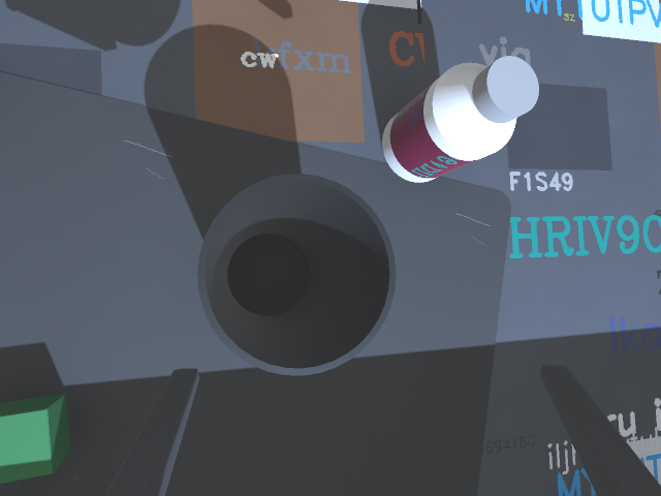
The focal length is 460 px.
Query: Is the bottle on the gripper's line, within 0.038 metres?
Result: No.
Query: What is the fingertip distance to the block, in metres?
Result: 0.199 metres.
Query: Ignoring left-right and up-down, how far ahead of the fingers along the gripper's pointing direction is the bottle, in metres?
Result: 0.149 metres.
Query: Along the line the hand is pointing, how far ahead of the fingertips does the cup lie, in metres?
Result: 0.156 metres.
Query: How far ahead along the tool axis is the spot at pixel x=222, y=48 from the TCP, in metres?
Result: 0.230 metres.
